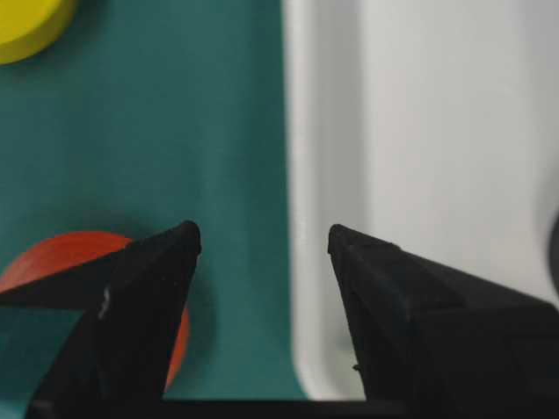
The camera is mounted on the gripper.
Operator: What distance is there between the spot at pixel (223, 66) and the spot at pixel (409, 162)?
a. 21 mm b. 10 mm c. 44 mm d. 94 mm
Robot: d. 94 mm
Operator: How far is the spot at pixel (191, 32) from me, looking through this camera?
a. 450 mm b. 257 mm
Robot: b. 257 mm
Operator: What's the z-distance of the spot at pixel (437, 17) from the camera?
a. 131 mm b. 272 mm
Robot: b. 272 mm
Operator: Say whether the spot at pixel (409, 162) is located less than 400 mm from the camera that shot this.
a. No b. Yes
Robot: b. Yes
